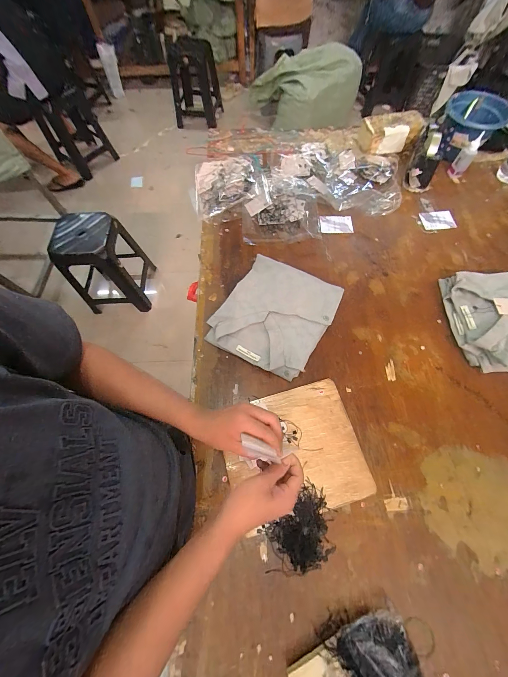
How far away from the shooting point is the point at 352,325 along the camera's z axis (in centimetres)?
68.6

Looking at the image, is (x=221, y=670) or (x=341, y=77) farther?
(x=341, y=77)

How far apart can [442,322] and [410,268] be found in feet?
0.586

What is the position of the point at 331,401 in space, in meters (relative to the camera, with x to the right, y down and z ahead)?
(0.179, 0.146, 0.600)

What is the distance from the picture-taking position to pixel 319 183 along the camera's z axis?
0.821 meters

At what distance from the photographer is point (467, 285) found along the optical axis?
2.156ft

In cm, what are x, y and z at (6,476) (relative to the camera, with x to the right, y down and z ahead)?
(-18.1, 10.1, 19.0)

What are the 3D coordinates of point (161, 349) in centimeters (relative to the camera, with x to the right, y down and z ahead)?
(-51.0, 5.8, 143.3)

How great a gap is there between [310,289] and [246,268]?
0.201 m

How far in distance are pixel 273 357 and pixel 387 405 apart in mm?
286

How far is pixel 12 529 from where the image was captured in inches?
7.35

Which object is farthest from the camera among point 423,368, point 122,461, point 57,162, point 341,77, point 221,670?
point 57,162

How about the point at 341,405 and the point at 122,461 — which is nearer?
the point at 122,461

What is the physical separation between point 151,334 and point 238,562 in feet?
3.967

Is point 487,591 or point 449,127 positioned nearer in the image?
point 487,591

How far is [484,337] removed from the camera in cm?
58.9

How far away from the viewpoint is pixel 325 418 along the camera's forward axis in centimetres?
58.7

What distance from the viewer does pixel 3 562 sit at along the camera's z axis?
176 millimetres

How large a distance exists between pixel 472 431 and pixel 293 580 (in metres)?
0.482

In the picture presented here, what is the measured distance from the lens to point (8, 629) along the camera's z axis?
0.164 meters

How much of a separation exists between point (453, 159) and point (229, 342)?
38.42 inches

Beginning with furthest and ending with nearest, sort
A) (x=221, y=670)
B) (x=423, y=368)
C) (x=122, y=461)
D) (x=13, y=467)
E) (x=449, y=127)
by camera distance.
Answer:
1. (x=449, y=127)
2. (x=423, y=368)
3. (x=221, y=670)
4. (x=122, y=461)
5. (x=13, y=467)

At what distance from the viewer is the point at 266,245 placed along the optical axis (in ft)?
2.584
